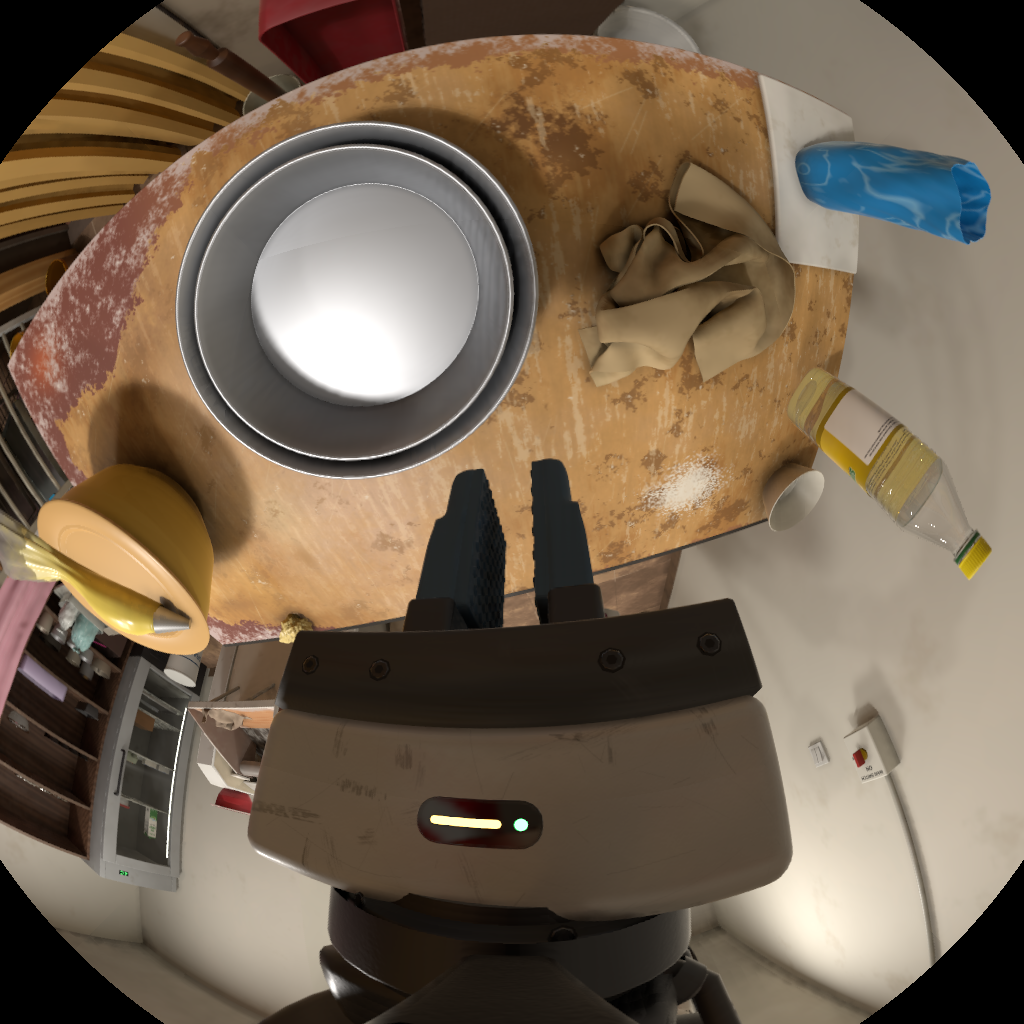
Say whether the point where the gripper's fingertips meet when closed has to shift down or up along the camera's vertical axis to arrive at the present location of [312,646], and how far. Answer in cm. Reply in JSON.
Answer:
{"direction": "down", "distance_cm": 3.2}

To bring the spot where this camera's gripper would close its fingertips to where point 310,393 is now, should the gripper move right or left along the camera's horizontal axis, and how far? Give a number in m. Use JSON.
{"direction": "left", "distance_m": 0.155}

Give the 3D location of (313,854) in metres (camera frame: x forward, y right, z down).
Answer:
(0.037, -0.033, 0.057)

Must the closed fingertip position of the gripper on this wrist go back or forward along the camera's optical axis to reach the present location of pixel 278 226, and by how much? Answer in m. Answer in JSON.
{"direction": "forward", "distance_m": 0.028}

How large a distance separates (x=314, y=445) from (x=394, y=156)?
0.610 feet

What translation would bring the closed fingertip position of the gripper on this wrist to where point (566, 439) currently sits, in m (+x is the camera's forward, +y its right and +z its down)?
(0.197, 0.047, -0.063)

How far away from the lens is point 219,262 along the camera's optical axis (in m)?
0.136

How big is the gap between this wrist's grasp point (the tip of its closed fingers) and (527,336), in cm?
11.5

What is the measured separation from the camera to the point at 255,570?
37.1cm

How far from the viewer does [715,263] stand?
18.6 cm

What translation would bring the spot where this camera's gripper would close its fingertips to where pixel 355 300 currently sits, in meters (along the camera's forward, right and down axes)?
(0.077, -0.108, -0.141)

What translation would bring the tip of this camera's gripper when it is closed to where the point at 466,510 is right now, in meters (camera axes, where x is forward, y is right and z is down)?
(-0.026, -0.015, 0.001)

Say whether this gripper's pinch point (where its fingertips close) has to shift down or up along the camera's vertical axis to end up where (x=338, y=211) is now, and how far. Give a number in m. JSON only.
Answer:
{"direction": "up", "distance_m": 0.190}

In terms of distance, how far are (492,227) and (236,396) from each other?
0.188 metres

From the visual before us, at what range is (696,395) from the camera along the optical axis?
31.4 cm

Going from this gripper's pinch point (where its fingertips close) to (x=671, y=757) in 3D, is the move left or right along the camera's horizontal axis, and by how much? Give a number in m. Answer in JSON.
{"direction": "right", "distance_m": 0.022}

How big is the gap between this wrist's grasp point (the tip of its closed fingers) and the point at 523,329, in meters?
0.122

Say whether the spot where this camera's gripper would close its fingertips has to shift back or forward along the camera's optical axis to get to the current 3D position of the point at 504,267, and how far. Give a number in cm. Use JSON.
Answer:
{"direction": "forward", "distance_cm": 3.8}

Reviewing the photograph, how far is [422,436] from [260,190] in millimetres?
187

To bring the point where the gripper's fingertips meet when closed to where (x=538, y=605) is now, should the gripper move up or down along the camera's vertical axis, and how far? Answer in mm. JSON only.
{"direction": "down", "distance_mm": 23}
